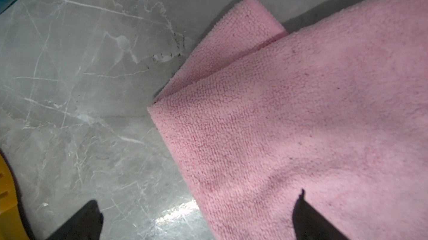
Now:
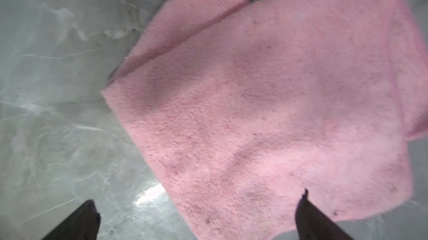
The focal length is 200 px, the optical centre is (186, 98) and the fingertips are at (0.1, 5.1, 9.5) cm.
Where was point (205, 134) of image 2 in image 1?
[240, 154]
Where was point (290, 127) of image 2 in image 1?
[328, 154]
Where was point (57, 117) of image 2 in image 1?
[106, 129]
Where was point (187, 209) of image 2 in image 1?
[220, 228]
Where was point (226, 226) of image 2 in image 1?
out of view
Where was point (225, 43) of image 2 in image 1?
[264, 69]
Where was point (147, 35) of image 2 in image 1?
[192, 60]
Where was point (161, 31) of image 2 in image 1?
[204, 57]
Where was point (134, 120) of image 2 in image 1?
[175, 136]
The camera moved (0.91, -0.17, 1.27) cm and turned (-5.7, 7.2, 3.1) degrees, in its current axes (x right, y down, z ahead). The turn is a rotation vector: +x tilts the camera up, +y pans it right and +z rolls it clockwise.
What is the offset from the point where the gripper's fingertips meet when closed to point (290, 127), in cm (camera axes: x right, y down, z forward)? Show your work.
In image 1: (328, 154)
Lens distortion: small
With the camera's turn undone = (328, 154) rotated by (5.7, -7.2, -3.1) degrees = (293, 123)
Disparity in y = 123 − 127 = -4 px, too small to triangulate
Depth by eye ≈ 12.7 cm
Right of the camera ≈ 6.5 cm
Down from the camera ≈ 1.7 cm
Offset = (right, down, depth) − fingertips = (6.5, 1.7, 12.7) − (0.1, 5.1, 9.5) = (6.4, -3.4, 3.2) cm
Would closing now pinch that exact spot? no
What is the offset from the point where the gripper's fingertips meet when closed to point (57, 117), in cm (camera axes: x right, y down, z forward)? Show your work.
In image 1: (106, 129)
Lens distortion: small
With the camera's turn undone = (106, 129) rotated by (5.7, -7.2, -3.1) degrees = (78, 115)
Disparity in x = 78 − 57 = 21 px
Pixels from centre = 78 − 186 = -108 px
Depth = (focal length × move right − pixels from centre × move ahead) / disparity = (200 × 0.91 − (-108) × 1.27) / 21 = (182 − (-137.16)) / 21 = 319.16 / 21 = 15.2 cm
Right of the camera = (x − centre x) × depth / focal length = (57 − 186) × 15.2 / 200 = -9.8 cm
Down from the camera = (y − centre y) × depth / focal length = (117 − 98) × 15.2 / 200 = 1.4 cm
Offset = (right, down, depth) − fingertips = (-9.8, 1.4, 15.2) − (0.1, 5.1, 9.5) = (-9.9, -3.7, 5.7) cm
Would closing now pinch that exact spot? no
